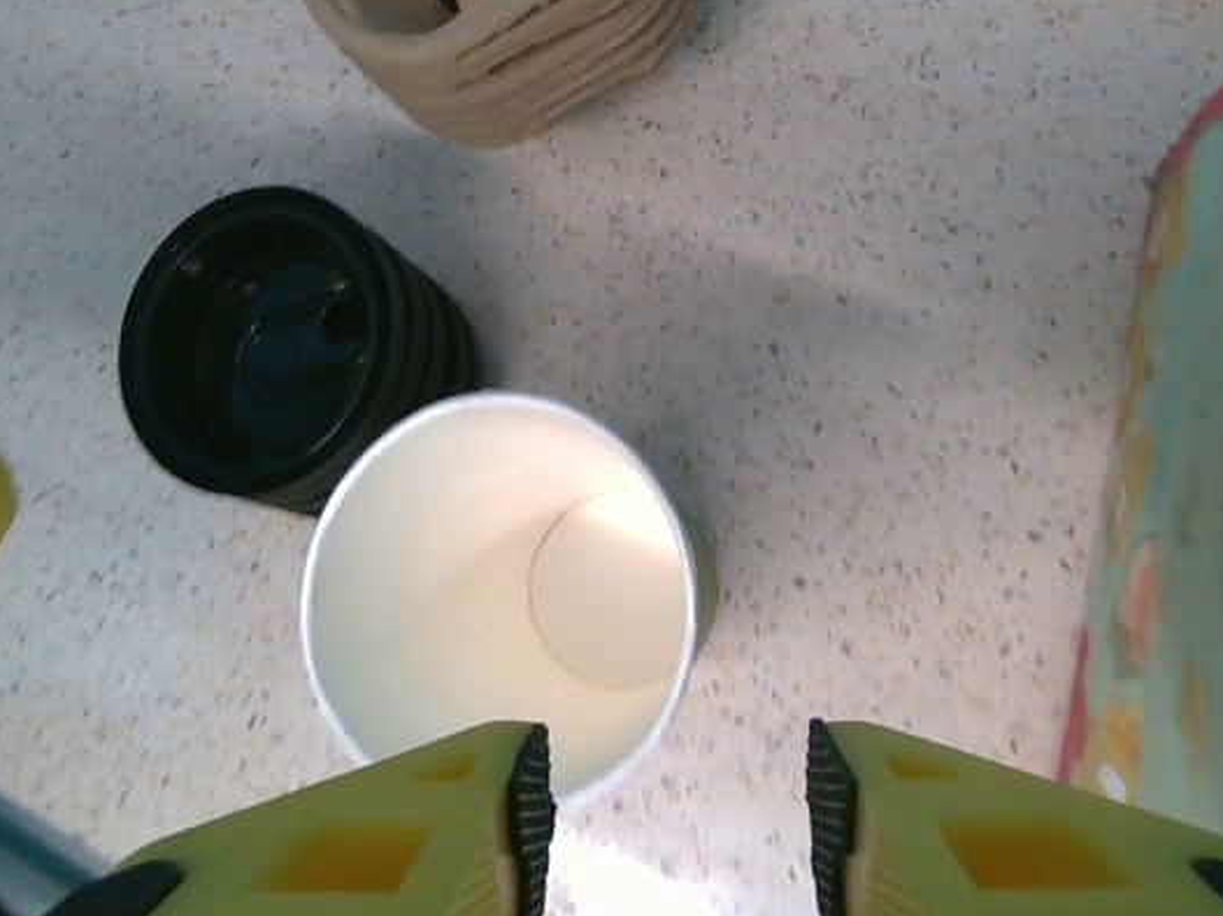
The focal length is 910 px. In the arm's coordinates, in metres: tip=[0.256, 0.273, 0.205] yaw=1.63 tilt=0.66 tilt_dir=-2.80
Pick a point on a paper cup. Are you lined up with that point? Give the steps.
Paper cup: pixel (503, 570)
Where the gripper would land if it went straight down: (810, 647)
Offset right in the picture ≈ -0.091 m
Offset up in the picture ≈ 0.024 m
Picture right, in the arm's axes = (cos(yaw), sin(yaw)) = (cos(1.63), sin(1.63)) = (-0.059, 0.998)
Picture up, in the arm's axes = (-sin(yaw), cos(yaw)) = (-0.998, -0.059)
Move = offset right × picture right + offset up × picture up = -0.091 × (-0.059, 0.998) + 0.024 × (-0.998, -0.059) = (-0.019, -0.092) m
Goal = tip + move = (0.256, 0.273) + (-0.019, -0.092) = (0.237, 0.181) m
Distance to move = √((-0.019)² + (-0.092)²) = 0.094 m
Lined up (within 0.02 m)? 0.094 ≥ 0.02, so no
